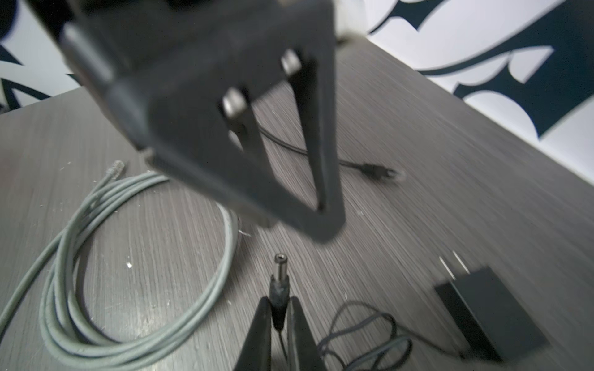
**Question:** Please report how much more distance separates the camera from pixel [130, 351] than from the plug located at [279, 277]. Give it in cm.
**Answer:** 7.5 cm.

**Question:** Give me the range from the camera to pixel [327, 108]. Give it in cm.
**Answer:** 7.1 cm.

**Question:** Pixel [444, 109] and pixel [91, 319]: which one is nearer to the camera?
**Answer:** Pixel [91, 319].

